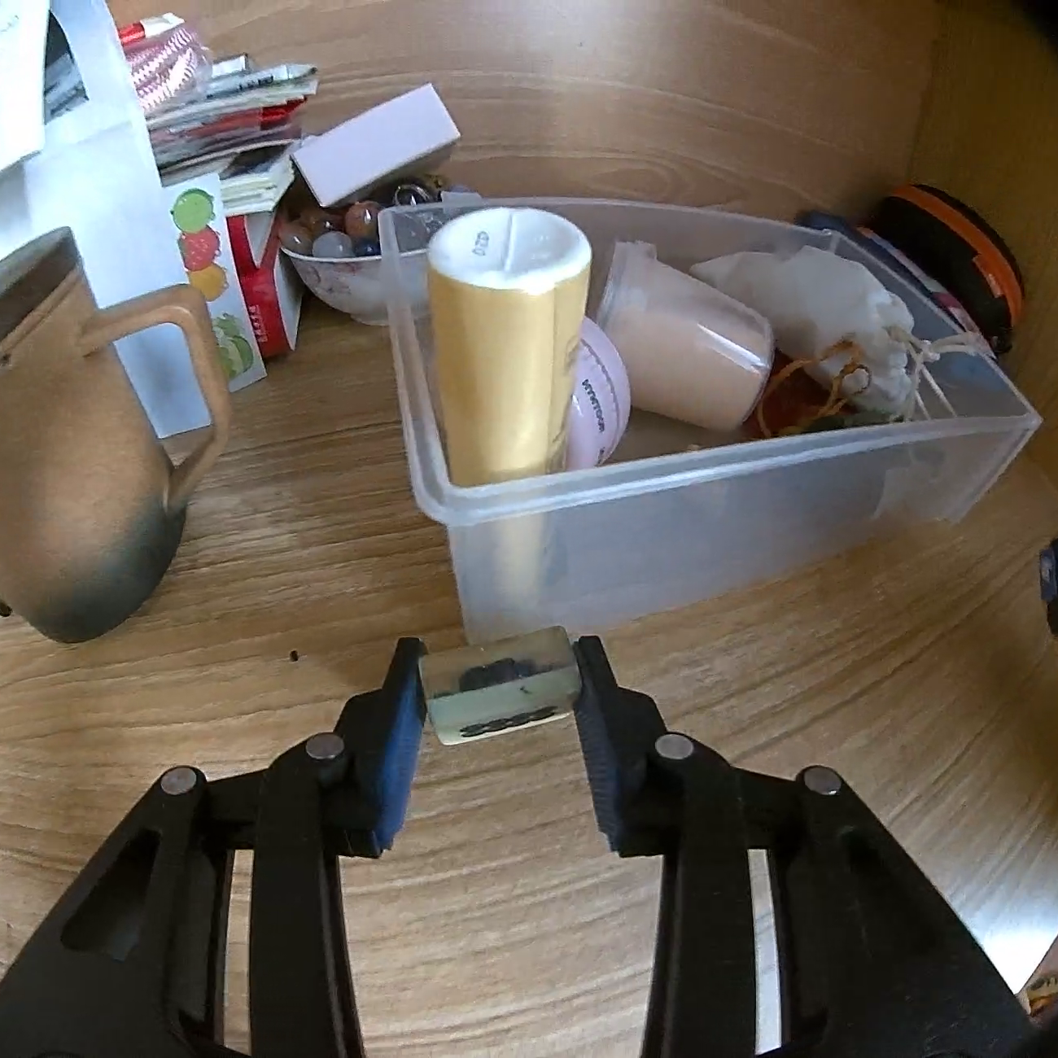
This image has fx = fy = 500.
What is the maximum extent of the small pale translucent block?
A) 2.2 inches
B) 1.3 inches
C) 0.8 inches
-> B
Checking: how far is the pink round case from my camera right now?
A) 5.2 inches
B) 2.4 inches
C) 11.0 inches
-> A
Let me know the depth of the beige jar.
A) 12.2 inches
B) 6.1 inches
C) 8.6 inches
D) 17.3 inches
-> B
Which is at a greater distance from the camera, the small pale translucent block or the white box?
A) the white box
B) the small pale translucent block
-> A
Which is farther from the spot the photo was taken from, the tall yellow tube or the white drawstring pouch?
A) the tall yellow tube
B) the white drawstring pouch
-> B
